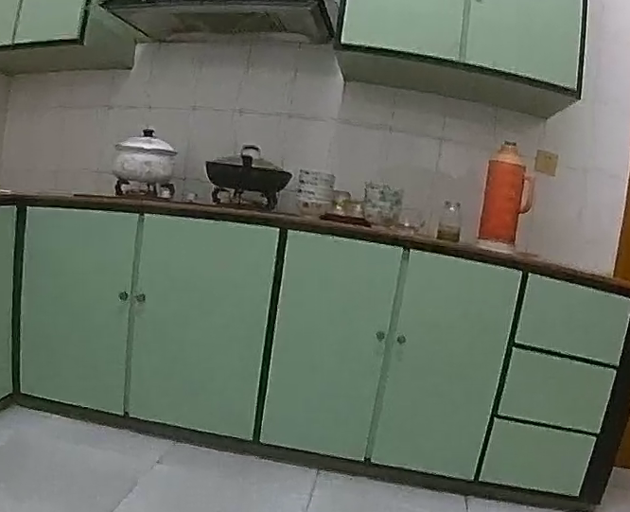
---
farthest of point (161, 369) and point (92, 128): point (92, 128)
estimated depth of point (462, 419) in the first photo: 1.72 m
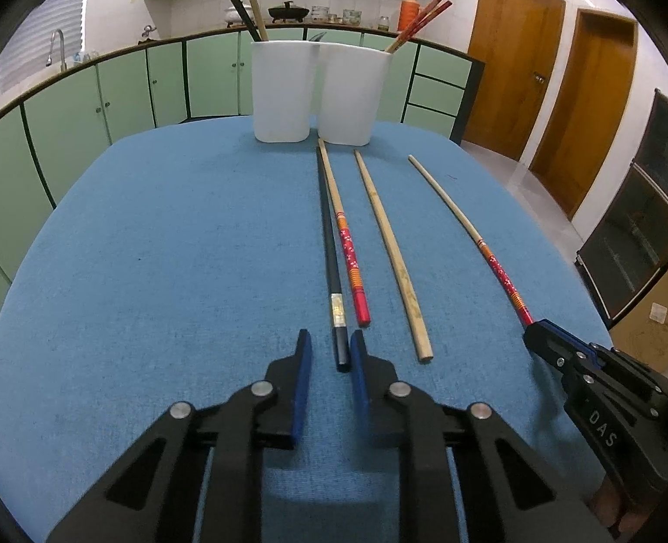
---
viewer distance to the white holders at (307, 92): 0.24 m
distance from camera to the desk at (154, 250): 0.16 m
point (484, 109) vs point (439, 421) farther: point (484, 109)
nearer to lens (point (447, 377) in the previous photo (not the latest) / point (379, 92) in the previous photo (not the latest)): point (447, 377) in the previous photo (not the latest)
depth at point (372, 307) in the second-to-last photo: 1.74 m
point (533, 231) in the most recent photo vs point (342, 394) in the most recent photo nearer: point (342, 394) in the most recent photo
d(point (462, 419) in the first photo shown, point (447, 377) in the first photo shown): 0.15 m
